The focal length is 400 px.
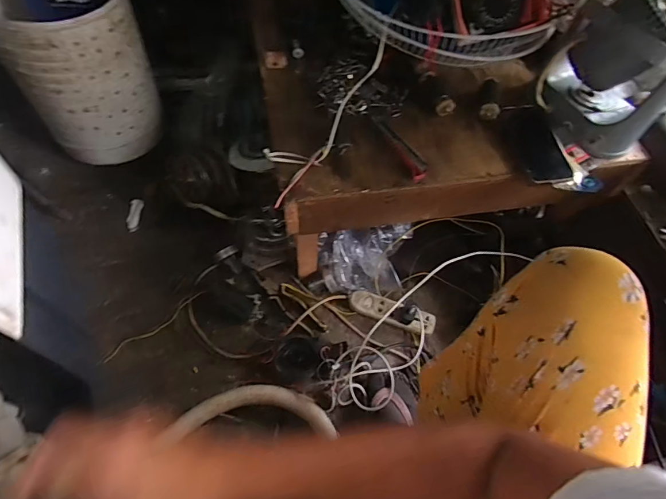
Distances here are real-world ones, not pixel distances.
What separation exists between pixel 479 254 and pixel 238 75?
64.5 centimetres

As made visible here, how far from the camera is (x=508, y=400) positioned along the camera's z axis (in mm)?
400

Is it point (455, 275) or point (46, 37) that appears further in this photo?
point (455, 275)

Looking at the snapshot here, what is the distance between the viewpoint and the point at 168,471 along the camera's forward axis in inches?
11.45

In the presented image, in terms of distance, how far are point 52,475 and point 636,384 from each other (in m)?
0.469

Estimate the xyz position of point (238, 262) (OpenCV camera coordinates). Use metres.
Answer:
(-0.203, 0.026, 0.867)

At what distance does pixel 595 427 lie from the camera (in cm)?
36.6

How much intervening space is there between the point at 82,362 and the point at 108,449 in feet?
1.197

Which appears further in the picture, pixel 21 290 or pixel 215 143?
pixel 215 143

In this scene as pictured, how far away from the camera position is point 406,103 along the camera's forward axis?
695 mm

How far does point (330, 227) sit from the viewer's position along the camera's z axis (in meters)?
0.672

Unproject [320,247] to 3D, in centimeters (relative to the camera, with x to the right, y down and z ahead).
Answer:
(-2.7, -0.7, 88.7)

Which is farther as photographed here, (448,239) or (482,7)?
(448,239)

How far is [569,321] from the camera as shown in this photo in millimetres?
378

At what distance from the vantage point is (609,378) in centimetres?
36.9

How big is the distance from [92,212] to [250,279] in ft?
1.290

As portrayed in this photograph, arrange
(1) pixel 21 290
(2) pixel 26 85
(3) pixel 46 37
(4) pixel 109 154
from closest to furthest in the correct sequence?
(1) pixel 21 290, (3) pixel 46 37, (2) pixel 26 85, (4) pixel 109 154

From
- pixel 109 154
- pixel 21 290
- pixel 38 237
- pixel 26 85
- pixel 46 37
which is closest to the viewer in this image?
pixel 21 290

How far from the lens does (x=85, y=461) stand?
268mm

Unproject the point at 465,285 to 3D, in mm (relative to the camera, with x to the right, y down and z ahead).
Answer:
(282, 75, 844)

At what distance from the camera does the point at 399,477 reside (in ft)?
1.041

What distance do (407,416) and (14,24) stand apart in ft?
3.059

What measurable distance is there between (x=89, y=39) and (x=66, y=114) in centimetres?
18.3
